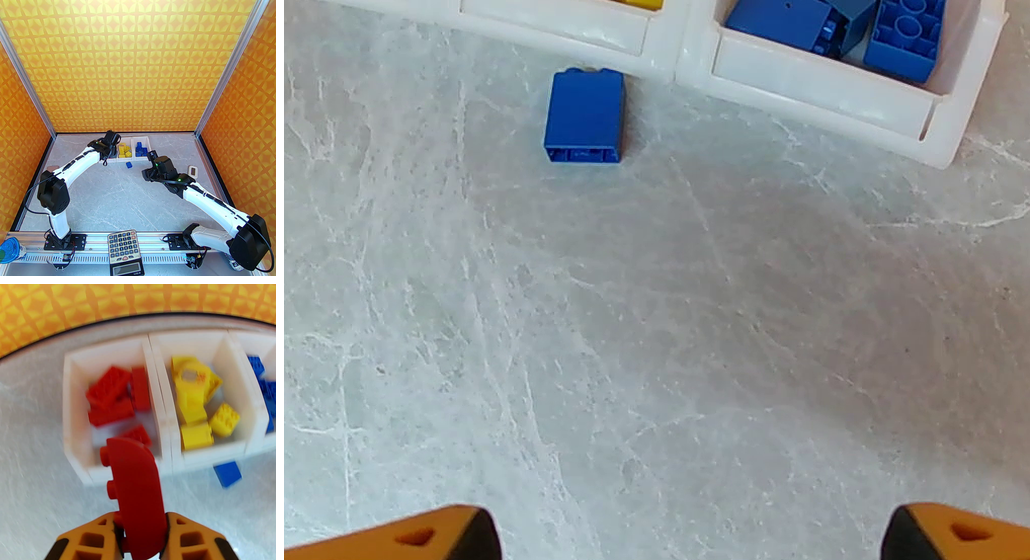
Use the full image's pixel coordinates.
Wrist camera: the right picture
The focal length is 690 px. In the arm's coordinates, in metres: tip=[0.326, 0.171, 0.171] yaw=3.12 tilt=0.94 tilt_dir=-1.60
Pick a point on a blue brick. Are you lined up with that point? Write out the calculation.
Blue brick: pixel (584, 115)
Where the gripper would land, going straight down: (678, 507)
Offset right in the picture ≈ -0.039 m
Offset up in the picture ≈ 0.161 m
Picture right, in the arm's axes = (cos(yaw), sin(yaw)) = (cos(3.12), sin(3.12)) = (-1.000, 0.022)
Picture up, in the arm's axes = (-sin(yaw), cos(yaw)) = (-0.022, -1.000)
Move = offset right × picture right + offset up × picture up = -0.039 × (-1.000, 0.022) + 0.161 × (-0.022, -1.000) = (0.035, -0.162) m
Goal = tip + move = (0.326, 0.171) + (0.035, -0.162) = (0.361, 0.009) m
Distance to move = √(0.035² + (-0.162)²) = 0.166 m
Lined up (within 0.02 m)? 0.166 ≥ 0.02, so no
